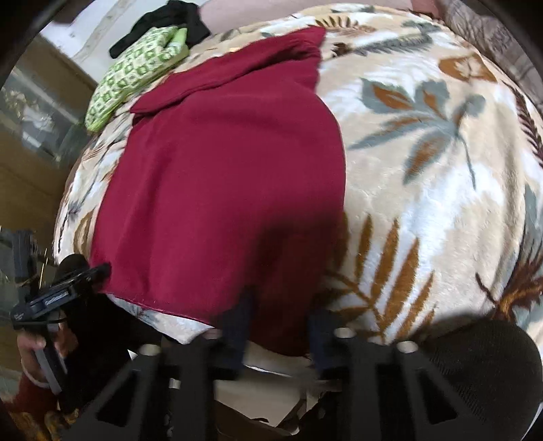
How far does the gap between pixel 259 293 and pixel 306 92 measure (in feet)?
0.60

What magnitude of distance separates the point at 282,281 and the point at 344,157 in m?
0.10

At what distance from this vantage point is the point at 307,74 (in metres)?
0.19

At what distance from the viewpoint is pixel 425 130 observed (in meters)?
0.12

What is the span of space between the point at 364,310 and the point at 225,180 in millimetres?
137

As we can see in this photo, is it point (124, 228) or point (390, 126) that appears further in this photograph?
point (124, 228)

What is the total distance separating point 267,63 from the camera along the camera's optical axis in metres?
0.22

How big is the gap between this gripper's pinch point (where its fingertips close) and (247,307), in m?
0.03

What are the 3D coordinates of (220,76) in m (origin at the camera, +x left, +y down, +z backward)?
(0.084, -0.265, -0.252)

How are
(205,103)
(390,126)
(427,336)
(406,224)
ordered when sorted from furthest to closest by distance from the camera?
(205,103) > (390,126) > (406,224) > (427,336)

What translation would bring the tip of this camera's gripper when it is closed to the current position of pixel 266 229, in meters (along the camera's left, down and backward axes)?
(0.005, -0.044, -0.007)

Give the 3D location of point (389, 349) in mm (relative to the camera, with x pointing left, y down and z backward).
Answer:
(-46, 43, -66)

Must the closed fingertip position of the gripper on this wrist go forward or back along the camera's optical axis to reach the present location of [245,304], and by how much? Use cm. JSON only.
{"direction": "back", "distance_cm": 2.6}

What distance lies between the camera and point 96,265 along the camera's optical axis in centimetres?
21.1

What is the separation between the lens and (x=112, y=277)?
0.570 feet

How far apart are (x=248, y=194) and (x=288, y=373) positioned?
129mm

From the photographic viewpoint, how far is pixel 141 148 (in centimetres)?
25.8

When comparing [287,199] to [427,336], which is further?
[287,199]

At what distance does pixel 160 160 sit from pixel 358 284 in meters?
0.23

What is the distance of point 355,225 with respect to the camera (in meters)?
0.12

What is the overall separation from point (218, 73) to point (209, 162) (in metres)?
0.23

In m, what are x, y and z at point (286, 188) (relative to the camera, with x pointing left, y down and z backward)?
(-0.010, -0.036, -0.141)

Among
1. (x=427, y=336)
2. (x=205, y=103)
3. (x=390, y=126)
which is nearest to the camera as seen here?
(x=427, y=336)

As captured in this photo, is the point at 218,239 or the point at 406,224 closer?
the point at 406,224

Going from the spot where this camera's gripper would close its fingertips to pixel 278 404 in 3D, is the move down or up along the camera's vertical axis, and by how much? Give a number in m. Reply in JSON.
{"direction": "down", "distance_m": 0.422}

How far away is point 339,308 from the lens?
11.1 cm

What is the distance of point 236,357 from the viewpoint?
0.07 meters
